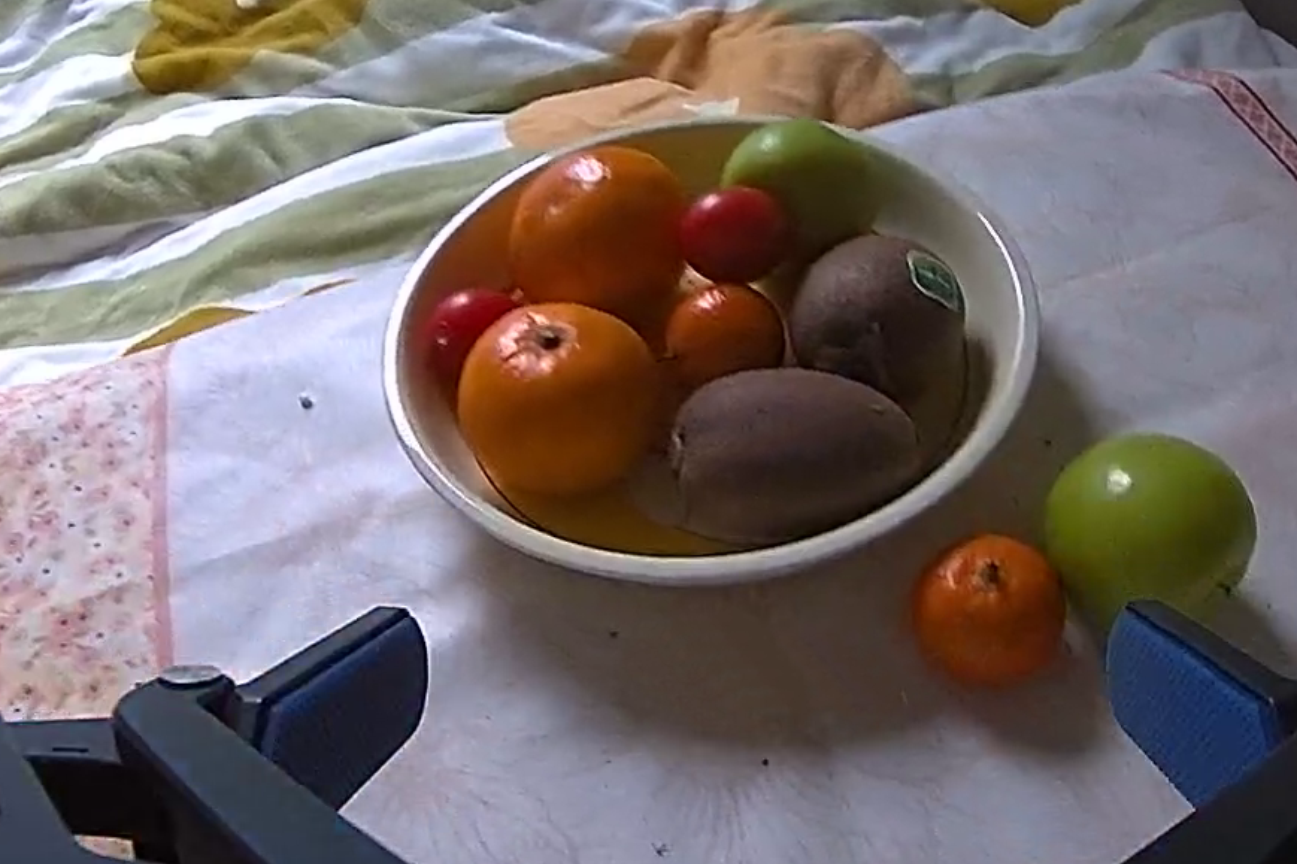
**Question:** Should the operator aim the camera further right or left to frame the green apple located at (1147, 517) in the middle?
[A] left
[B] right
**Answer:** B

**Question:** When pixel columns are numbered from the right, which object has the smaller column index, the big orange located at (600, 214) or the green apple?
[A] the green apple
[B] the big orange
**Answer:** A

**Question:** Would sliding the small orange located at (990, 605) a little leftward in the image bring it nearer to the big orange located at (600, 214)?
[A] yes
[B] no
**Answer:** A

